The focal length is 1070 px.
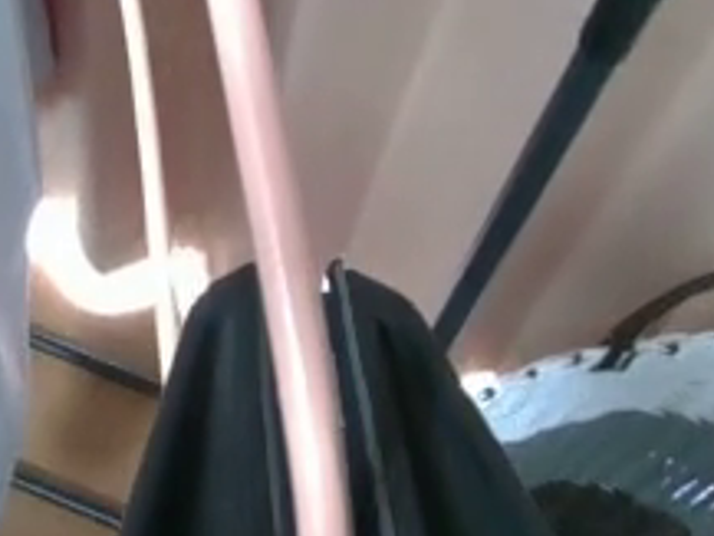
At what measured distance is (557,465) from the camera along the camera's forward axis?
38.94 inches

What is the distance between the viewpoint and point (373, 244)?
0.990 m

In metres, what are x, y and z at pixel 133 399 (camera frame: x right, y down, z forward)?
(-0.243, 0.144, 1.130)

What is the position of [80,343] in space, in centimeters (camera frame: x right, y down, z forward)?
(-30.9, 8.5, 116.1)

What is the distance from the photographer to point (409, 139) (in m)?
0.874

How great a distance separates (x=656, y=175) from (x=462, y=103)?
0.157m

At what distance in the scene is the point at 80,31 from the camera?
2.954 feet

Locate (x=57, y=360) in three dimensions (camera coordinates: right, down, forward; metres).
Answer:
(-0.328, 0.102, 1.135)

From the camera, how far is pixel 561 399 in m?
0.863

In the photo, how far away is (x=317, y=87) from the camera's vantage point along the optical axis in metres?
0.851

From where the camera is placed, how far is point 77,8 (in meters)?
0.878

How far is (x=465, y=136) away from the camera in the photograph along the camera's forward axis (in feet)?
2.800

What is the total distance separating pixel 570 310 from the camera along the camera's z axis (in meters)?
1.009
